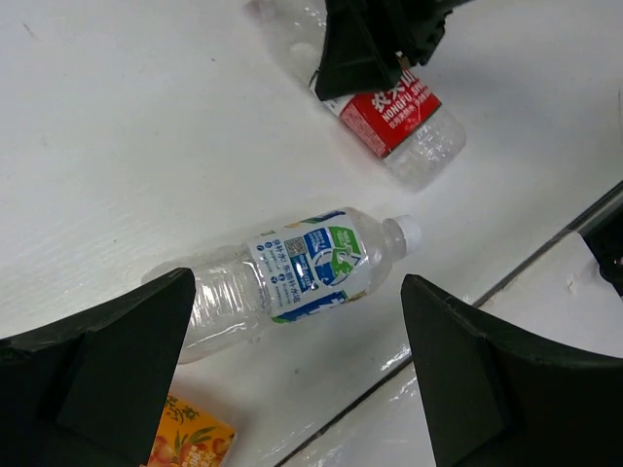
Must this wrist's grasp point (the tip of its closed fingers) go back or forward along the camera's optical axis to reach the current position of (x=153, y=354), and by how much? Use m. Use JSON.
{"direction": "back", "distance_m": 0.037}

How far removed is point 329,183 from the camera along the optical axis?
0.32m

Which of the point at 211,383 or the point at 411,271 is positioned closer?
the point at 211,383

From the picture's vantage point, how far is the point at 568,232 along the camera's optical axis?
37.3 centimetres

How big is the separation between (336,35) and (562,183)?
0.922ft

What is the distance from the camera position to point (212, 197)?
29.9 centimetres

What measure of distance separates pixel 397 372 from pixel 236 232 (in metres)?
0.17

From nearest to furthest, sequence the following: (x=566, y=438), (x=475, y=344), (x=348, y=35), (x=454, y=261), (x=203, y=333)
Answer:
(x=566, y=438), (x=475, y=344), (x=203, y=333), (x=348, y=35), (x=454, y=261)

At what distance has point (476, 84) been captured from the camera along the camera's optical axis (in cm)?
38.3

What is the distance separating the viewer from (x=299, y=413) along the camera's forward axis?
283 millimetres

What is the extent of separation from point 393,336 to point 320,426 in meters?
0.09

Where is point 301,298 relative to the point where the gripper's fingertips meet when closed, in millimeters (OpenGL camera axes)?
(0, -21, -85)

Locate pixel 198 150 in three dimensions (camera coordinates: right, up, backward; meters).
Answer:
(-0.090, 0.069, -0.303)

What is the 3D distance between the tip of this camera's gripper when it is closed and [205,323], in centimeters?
9.4

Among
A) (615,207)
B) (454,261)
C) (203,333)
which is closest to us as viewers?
(203,333)

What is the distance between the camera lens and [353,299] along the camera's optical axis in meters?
0.26

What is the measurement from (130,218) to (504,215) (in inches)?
12.83

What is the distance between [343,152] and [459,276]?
0.492ft

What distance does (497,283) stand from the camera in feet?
1.13

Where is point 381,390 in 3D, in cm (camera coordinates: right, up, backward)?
(5.5, -12.1, -29.9)

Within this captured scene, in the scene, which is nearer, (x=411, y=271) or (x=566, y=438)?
(x=566, y=438)

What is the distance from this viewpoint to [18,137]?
27.4 cm

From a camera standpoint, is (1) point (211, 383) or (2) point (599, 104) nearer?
(1) point (211, 383)

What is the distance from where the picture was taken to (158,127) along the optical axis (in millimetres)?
299

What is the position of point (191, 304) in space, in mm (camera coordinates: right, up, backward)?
(-47, -26, -148)

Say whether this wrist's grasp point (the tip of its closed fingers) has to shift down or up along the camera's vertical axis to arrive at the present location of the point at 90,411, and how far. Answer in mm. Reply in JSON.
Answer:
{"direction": "down", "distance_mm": 21}

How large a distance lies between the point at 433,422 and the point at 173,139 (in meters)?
0.27
